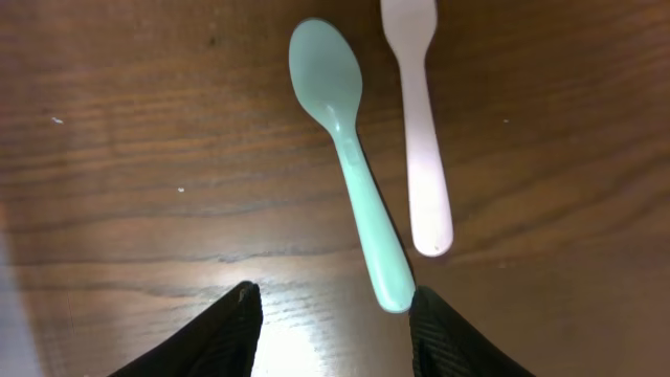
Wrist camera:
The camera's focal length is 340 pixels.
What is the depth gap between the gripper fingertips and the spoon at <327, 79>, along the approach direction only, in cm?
10.6
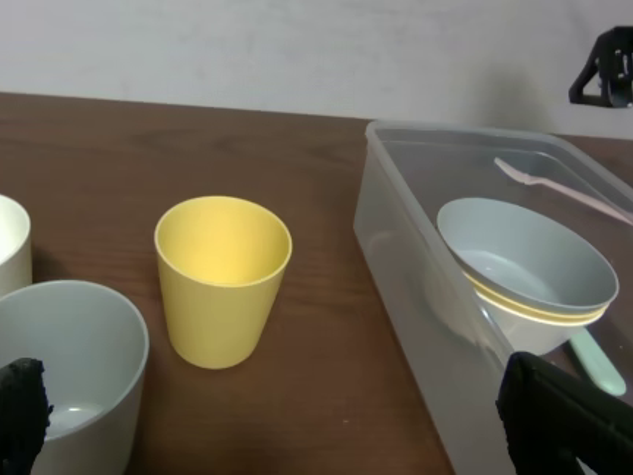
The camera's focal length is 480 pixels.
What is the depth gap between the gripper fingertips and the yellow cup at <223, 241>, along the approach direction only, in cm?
19.2
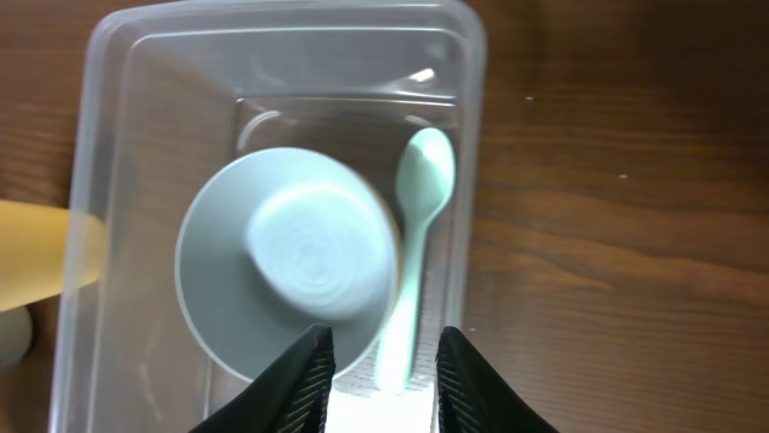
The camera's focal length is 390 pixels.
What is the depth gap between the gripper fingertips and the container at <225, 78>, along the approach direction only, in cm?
17.7
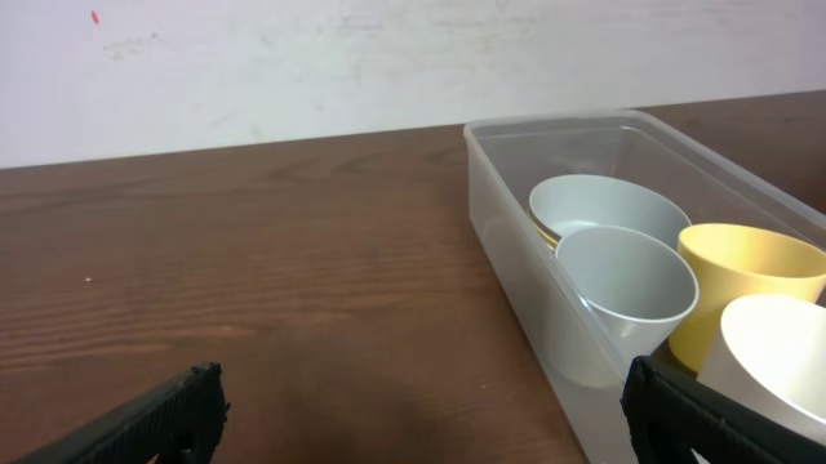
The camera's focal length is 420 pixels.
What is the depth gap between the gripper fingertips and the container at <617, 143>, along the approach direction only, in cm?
33.5
